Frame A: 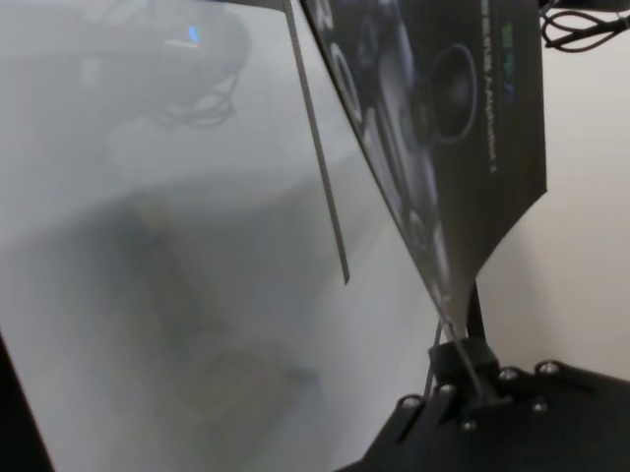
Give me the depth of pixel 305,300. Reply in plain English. Pixel 305,300 is at a depth of 55.9 centimeters.
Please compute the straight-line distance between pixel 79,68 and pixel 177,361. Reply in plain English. The distance from pixel 79,68 to pixel 177,361 is 18.3 centimeters.
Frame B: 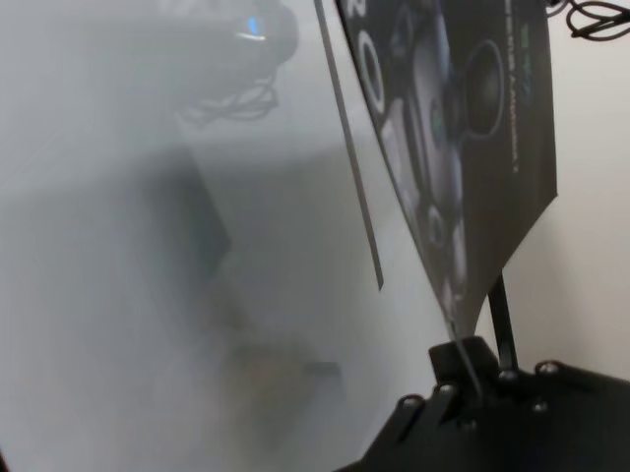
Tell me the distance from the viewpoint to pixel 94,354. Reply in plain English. The distance between the lens and pixel 94,354 is 27.7 centimeters.
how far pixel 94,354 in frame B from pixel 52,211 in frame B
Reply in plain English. The segment joining pixel 94,354 in frame B and pixel 52,211 in frame B has a length of 6.8 centimeters.
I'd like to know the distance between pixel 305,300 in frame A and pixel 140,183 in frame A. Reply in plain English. The estimated distance from pixel 140,183 in frame A to pixel 305,300 in frame A is 23.9 centimeters.
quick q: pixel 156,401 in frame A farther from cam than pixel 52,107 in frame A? yep
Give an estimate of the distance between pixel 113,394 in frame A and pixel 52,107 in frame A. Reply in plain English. Measured in 3D, the distance from pixel 113,394 in frame A to pixel 52,107 in frame A is 15.6 centimeters.
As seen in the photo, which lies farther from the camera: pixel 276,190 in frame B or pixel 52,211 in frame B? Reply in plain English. Of pixel 276,190 in frame B and pixel 52,211 in frame B, the more distant from the viewpoint is pixel 276,190 in frame B.
